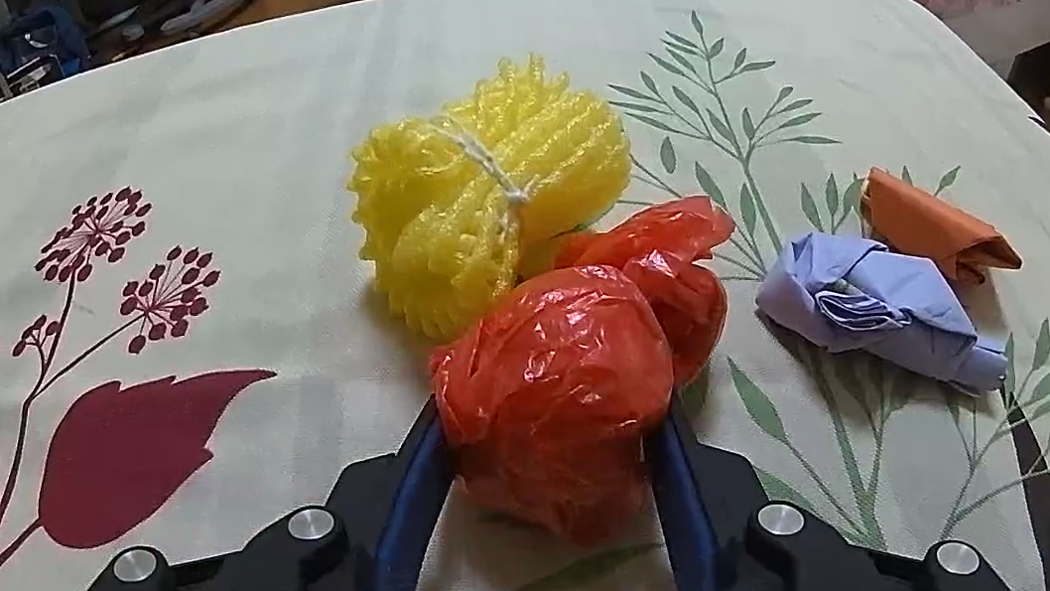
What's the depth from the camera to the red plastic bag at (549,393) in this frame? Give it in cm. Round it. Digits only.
9
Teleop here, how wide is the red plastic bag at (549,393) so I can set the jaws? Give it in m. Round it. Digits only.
0.04
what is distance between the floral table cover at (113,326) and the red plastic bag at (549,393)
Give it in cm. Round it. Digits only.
16
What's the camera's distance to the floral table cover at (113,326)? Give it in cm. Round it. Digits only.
16
